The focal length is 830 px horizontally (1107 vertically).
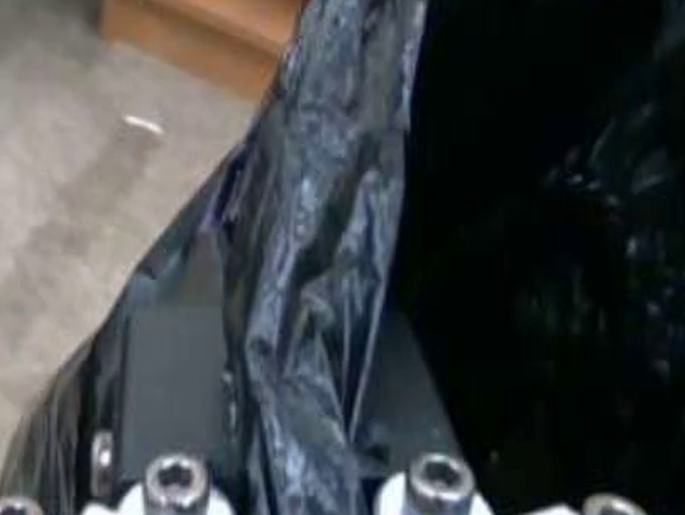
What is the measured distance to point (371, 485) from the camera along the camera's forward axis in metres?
0.10

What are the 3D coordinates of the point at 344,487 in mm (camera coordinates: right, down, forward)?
(0, 19, 94)

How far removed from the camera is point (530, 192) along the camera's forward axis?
21.3 centimetres

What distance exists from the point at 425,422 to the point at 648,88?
122 millimetres

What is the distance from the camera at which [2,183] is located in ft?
2.37

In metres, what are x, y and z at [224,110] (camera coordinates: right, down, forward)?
(-0.135, -0.122, 0.922)

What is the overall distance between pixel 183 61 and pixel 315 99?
88.8 cm

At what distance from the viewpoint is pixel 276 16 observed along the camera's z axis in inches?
38.69

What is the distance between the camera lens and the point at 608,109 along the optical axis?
0.21 meters

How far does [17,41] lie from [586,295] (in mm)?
825

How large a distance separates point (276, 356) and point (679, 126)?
13.8 centimetres

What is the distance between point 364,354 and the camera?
0.347 feet

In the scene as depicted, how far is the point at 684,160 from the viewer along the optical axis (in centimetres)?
21.1

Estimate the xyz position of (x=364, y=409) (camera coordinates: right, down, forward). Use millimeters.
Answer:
(2, 14, 104)

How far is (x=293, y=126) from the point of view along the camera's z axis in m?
0.12

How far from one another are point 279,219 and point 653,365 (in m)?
0.14

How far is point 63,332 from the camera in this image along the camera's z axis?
2.005ft

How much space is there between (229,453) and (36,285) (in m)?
0.59
